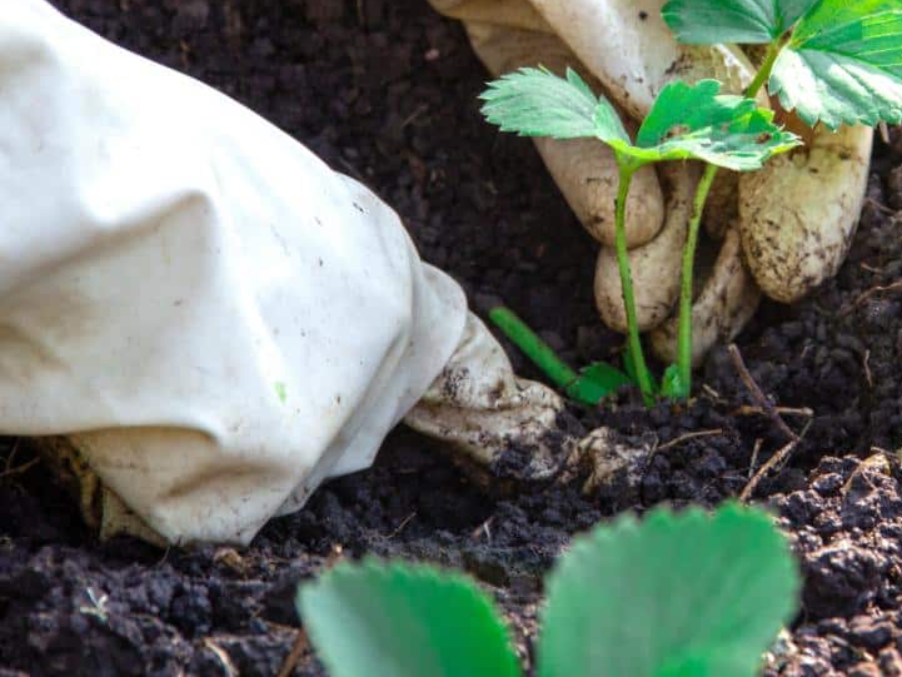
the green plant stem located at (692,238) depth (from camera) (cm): 47.3
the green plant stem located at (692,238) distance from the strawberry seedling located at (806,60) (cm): 4.3
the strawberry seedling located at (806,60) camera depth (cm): 46.8
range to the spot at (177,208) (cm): 41.6
